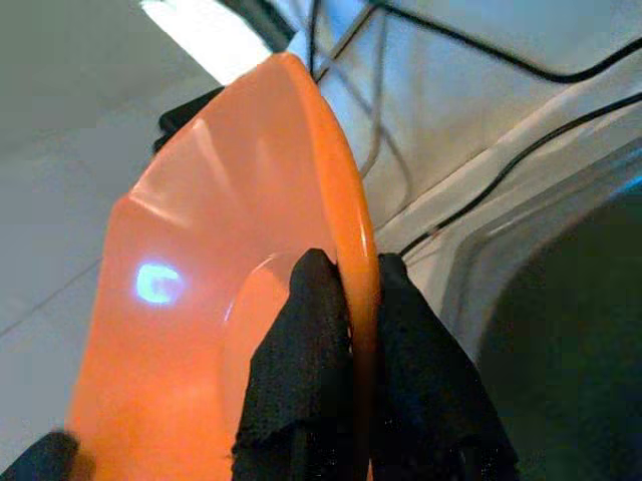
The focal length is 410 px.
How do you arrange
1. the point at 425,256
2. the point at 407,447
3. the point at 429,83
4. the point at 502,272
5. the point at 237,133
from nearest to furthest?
1. the point at 407,447
2. the point at 237,133
3. the point at 502,272
4. the point at 429,83
5. the point at 425,256

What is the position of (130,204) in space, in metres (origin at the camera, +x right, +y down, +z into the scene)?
(-0.104, -0.018, 0.220)

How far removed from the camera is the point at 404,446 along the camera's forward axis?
0.061 m

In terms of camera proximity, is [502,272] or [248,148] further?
[502,272]

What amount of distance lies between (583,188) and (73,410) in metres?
0.334

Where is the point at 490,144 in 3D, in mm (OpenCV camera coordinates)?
(155, -85, 366)

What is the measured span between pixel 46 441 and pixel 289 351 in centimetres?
17.7

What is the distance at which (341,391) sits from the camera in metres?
0.061

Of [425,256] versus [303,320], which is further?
[425,256]

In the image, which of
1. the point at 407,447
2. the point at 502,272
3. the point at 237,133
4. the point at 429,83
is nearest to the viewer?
the point at 407,447

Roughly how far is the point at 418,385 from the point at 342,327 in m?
0.016

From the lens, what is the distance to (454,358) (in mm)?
65

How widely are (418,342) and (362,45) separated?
1.065 ft

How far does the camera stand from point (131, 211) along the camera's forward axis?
221 mm

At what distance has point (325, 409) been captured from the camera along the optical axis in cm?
5.7

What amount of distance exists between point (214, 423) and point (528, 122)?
329mm

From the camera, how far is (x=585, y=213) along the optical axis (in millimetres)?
260

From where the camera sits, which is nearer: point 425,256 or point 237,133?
point 237,133

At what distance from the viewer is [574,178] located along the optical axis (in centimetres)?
28.6

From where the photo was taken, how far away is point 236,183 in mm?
184

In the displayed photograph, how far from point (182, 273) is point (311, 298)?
16.5 centimetres

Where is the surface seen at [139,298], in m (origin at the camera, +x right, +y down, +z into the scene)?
(-0.100, 0.033, 0.221)

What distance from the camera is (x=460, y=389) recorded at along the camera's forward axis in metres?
0.060
